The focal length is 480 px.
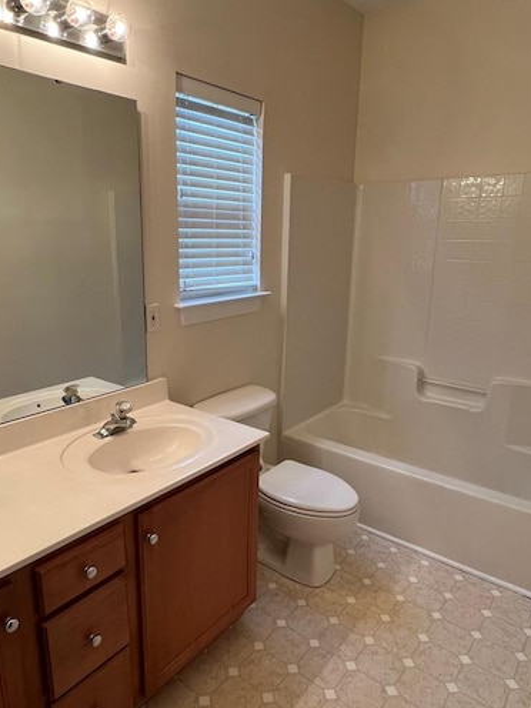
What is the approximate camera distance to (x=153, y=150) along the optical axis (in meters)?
1.72

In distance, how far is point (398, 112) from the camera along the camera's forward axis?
273cm

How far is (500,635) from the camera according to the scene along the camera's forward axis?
6.26ft

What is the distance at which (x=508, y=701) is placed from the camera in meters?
1.65

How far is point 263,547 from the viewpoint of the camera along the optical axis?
7.47 feet

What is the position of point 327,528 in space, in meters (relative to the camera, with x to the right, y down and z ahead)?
(0.23, 0.69, 1.94)

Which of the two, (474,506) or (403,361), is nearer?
(474,506)

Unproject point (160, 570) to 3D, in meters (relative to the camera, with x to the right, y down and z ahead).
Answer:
(-0.30, 0.61, 1.34)

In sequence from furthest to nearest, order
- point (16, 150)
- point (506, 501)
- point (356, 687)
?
point (506, 501)
point (356, 687)
point (16, 150)

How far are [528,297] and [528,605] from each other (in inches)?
54.8

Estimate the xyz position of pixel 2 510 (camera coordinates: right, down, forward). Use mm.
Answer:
(-640, 377, 1106)

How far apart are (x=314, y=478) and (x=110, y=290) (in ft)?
3.86

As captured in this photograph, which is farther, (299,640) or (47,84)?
(299,640)

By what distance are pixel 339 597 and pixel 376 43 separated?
2.79 metres

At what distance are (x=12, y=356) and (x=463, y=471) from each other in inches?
95.2

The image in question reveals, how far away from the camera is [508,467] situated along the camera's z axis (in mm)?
2675

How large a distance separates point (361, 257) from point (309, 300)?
532 mm

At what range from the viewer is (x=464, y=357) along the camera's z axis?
108 inches

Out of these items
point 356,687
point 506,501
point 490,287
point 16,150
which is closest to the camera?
point 16,150

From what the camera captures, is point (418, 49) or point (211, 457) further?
point (418, 49)

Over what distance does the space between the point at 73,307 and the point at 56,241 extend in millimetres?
219

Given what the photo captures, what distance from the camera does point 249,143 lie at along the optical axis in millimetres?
2166

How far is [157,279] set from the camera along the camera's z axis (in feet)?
5.97
